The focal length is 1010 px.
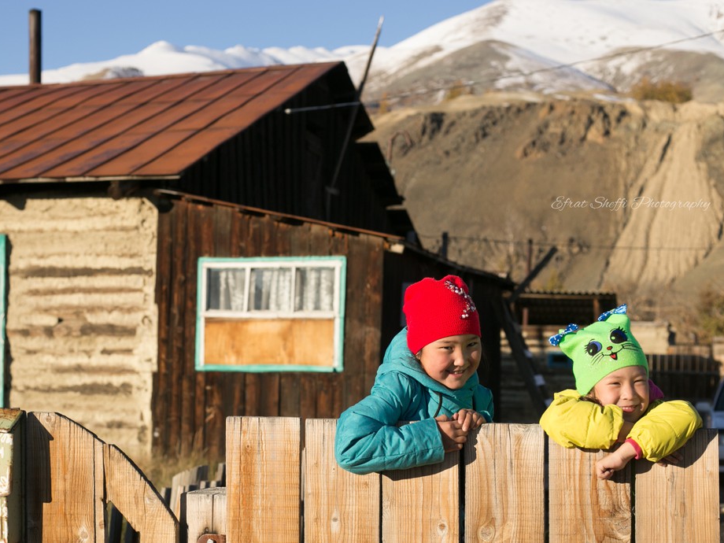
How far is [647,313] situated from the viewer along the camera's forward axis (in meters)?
51.8

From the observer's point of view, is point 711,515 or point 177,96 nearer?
point 711,515

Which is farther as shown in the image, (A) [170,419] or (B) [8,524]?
(A) [170,419]

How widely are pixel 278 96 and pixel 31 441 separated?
1156cm

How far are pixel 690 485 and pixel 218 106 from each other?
11.8 meters

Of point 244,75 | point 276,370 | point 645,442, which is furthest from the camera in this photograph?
point 244,75

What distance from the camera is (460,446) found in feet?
9.98

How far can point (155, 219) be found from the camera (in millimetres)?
10859

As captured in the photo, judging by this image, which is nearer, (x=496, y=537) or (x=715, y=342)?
(x=496, y=537)

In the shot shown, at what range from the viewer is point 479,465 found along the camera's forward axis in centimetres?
309

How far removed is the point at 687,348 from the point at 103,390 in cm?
2363

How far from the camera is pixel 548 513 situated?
3.10 meters

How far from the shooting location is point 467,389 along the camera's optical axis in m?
3.34

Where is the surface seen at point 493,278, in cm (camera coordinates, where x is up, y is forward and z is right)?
(-10, 1551, 201)

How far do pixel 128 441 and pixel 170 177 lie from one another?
2.96 meters

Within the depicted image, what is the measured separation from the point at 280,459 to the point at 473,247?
7023 cm

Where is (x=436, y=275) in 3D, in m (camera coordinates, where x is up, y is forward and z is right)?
(-0.05, 13.32, 0.98)

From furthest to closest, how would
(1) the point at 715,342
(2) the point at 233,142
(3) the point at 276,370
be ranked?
(1) the point at 715,342 > (2) the point at 233,142 > (3) the point at 276,370

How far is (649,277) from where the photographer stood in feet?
225

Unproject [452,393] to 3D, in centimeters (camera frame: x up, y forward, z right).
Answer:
(-39, 325, 29)

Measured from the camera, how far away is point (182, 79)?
667 inches

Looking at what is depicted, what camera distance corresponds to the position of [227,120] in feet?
42.7

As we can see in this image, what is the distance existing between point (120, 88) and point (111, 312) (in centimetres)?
653
